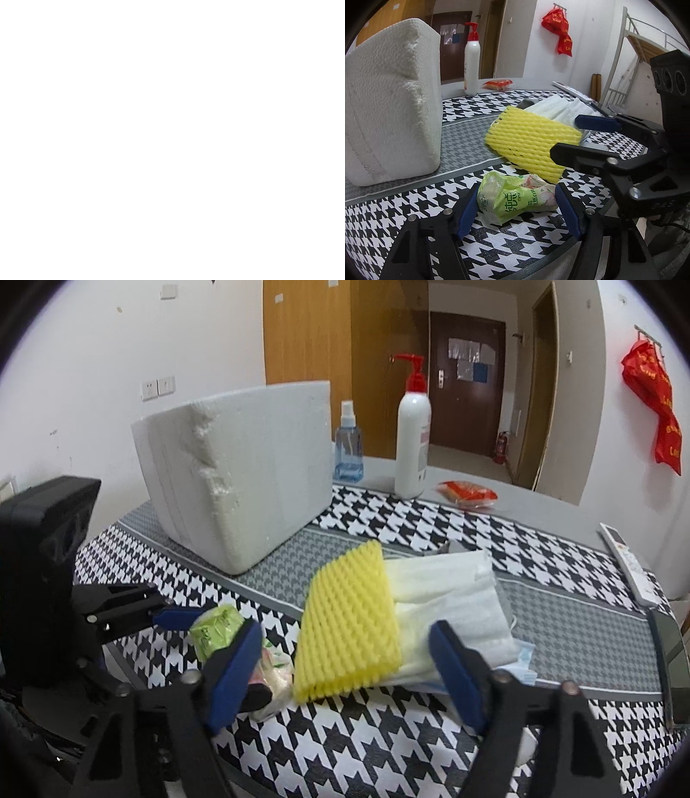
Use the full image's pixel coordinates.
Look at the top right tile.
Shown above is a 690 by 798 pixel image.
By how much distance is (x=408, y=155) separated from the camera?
101mm

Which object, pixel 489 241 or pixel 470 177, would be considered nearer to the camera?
pixel 489 241

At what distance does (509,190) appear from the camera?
0.095 m

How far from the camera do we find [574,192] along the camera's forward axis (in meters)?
0.146

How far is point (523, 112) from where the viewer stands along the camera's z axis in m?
0.172

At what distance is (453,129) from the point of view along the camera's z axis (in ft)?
0.657

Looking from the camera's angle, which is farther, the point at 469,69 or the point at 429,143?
the point at 469,69

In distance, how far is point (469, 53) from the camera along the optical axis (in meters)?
0.232

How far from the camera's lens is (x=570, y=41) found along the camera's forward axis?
41.55 inches

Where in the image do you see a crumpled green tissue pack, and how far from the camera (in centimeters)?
(515,203), 9.2 centimeters

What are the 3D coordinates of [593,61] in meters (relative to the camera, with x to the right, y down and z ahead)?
(1.217, -1.411, 1.533)

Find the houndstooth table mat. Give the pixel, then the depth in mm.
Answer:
(539, 243), 99 mm

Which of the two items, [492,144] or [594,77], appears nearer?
[492,144]

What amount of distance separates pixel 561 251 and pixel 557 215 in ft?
0.133

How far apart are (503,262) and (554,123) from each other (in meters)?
0.157

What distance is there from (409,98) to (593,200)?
0.217 m

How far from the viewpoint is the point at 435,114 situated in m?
0.147

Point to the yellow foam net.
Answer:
(530, 142)

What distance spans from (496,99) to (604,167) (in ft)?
0.956

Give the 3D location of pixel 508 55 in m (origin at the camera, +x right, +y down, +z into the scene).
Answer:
(-0.134, -1.222, 1.403)
